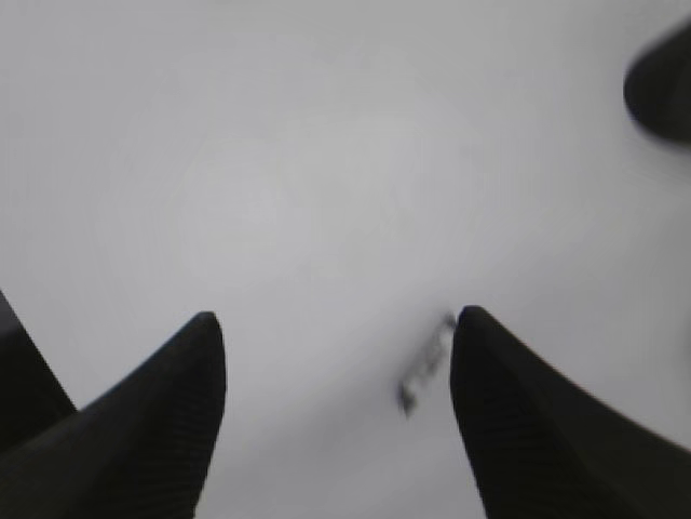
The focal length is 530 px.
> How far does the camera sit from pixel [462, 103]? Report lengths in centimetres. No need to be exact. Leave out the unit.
32
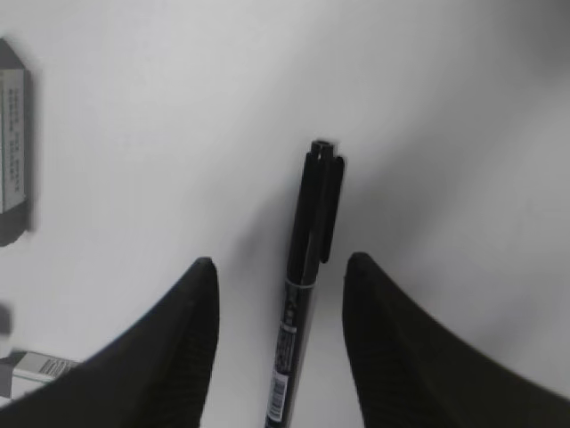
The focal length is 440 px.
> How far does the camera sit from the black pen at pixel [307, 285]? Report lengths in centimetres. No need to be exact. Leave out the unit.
15
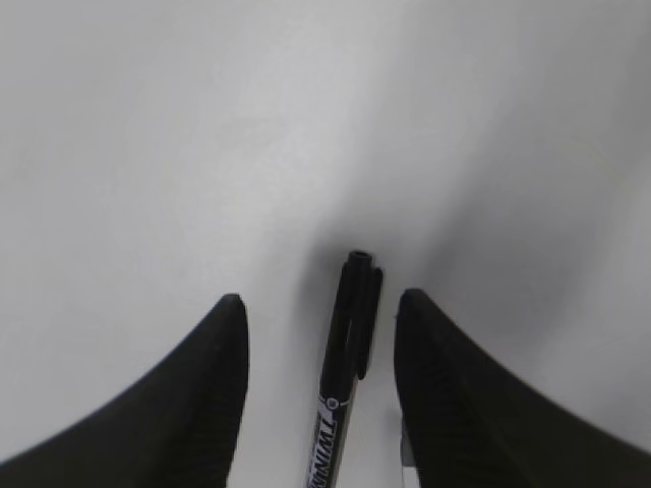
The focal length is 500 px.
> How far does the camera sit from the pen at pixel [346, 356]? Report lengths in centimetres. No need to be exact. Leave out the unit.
16
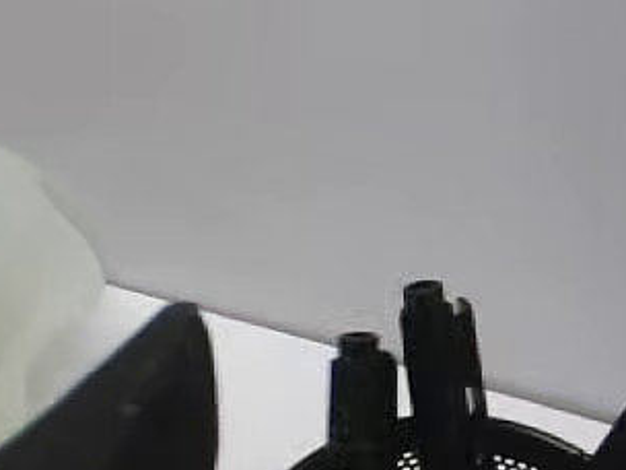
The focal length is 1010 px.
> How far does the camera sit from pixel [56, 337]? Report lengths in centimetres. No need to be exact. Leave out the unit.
29
